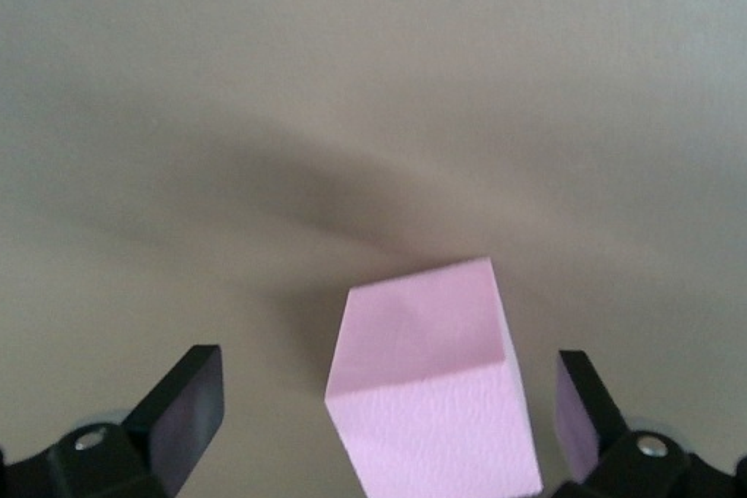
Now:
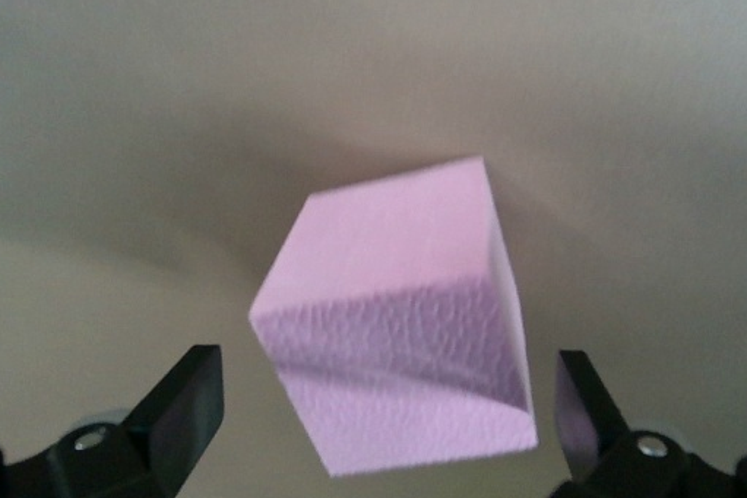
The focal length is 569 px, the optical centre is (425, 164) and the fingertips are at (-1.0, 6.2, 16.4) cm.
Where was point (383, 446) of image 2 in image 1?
[423, 496]
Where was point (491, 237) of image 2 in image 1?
[505, 331]
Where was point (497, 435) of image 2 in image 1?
[512, 484]
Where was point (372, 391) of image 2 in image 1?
[416, 454]
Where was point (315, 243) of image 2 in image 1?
[366, 335]
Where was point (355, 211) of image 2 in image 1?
[393, 305]
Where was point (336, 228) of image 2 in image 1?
[380, 321]
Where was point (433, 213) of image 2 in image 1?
[458, 311]
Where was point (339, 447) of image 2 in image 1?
out of view
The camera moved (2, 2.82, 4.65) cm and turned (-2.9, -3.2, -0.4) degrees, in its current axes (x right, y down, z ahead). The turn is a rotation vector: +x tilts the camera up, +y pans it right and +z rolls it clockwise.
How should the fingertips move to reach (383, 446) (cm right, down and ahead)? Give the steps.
Match in image 1: (423, 496)
Lens distortion: small
With the camera's turn undone = (423, 496) rotated by (2.9, 3.2, 0.4) degrees = (452, 459)
Disparity in x = 452 − 383 = 69 px
Pixels from centre = 452 − 425 = 27 px
Depth = (focal length × move right − pixels from centre × move ahead) ÷ disparity = (569 × 2 − 27 × 4.65) ÷ 69 = (1138 − 125.55) ÷ 69 = 1012.45 ÷ 69 = 14.7 cm
Right of the camera = (x − centre x) × depth ÷ focal length = (383 − 425) × 14.7 ÷ 569 = -1.1 cm
Down from the camera = (y − centre y) × depth ÷ focal length = (446 − 164) × 14.7 ÷ 569 = 7.3 cm
From the fingertips = (right, down, depth) − fingertips = (-1.1, 7.3, 14.7) − (-1.0, 6.2, 16.4) = (-0.1, 1.1, -1.7) cm
Would closing now pinch that exact spot? yes
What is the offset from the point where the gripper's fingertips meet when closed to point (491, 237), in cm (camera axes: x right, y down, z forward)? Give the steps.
Match in image 1: (505, 331)
Lens distortion: small
With the camera's turn undone = (505, 331) rotated by (2.9, 3.2, 0.4) degrees = (535, 302)
Disparity in y = 302 − 237 = 65 px
Pixels from centre = 302 − 164 = 138 px
Depth = (focal length × move down − pixels from centre × move ahead) ÷ disparity = (569 × 2.82 − 138 × 4.65) ÷ 65 = (1604.58 − 641.7) ÷ 65 = 962.88 ÷ 65 = 14.8 cm
Right of the camera = (x − centre x) × depth ÷ focal length = (491 − 425) × 14.8 ÷ 569 = 1.7 cm
Down from the camera = (y − centre y) × depth ÷ focal length = (237 − 164) × 14.8 ÷ 569 = 1.9 cm
From the fingertips = (right, down, depth) − fingertips = (1.7, 1.9, 14.8) − (-1.0, 6.2, 16.4) = (2.7, -4.3, -1.6) cm
Would closing now pinch that exact spot? no
